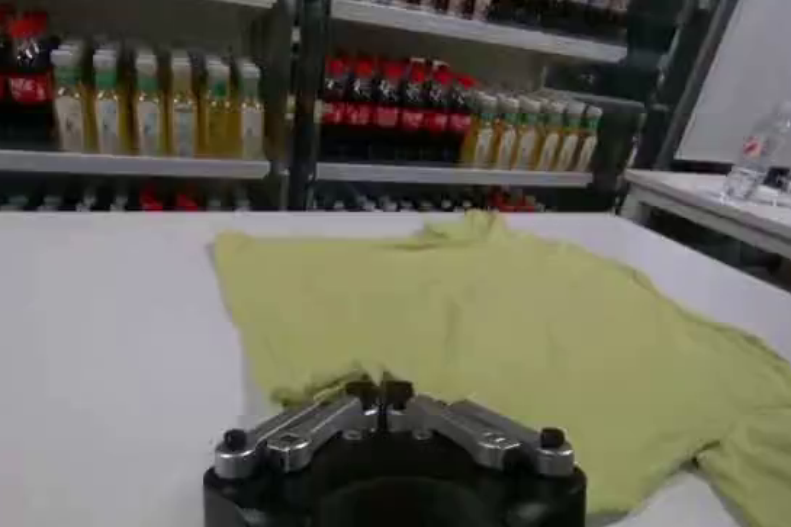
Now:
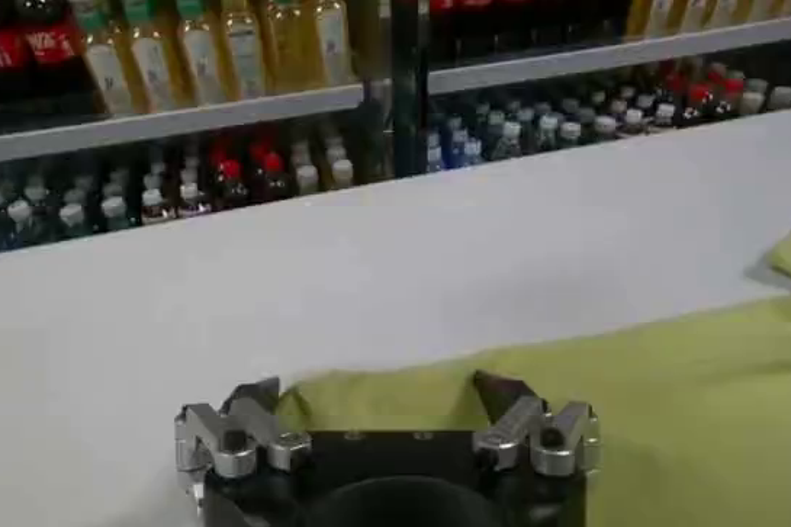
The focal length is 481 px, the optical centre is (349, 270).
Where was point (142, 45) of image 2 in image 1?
[103, 103]
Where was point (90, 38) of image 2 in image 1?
[62, 90]
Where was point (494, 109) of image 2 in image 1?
[369, 199]
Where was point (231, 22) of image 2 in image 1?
[176, 101]
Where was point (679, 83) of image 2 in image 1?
[503, 204]
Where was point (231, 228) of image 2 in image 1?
[167, 220]
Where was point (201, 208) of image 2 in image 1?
hidden
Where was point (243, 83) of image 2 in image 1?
[177, 146]
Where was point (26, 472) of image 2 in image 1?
[53, 296]
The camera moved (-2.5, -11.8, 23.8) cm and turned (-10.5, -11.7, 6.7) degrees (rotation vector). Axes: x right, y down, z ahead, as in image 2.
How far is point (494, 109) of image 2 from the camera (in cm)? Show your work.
Match in image 1: (369, 199)
Lens distortion: small
With the camera's turn undone = (369, 199) rotated by (10.5, 11.7, -6.7) degrees = (458, 94)
Disparity in x = 458 - 494 = -36 px
Pixels from centre = 458 - 349 = 109 px
Depth = (focal length · move right - pixels from centre · move ahead) / disparity = (481 · (-2.5) - 109 · 23.8) / (-36) = (-1202.5 - 2594.2) / (-36) = -3796.7 / (-36) = 105.5 cm
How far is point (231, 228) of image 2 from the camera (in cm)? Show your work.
Match in image 1: (167, 220)
Lens distortion: small
With the camera's turn undone = (167, 220) rotated by (10.5, 11.7, -6.7) degrees = (259, 149)
Disparity in y = 149 - 228 = -79 px
Pixels from centre = 149 - 270 = -121 px
Depth = (focal length · move down - pixels from centre · move ahead) / disparity = (481 · (-11.8) - (-121) · 23.8) / (-79) = (-5675.8 - (-2879.8)) / (-79) = -2796 / (-79) = 35.4 cm
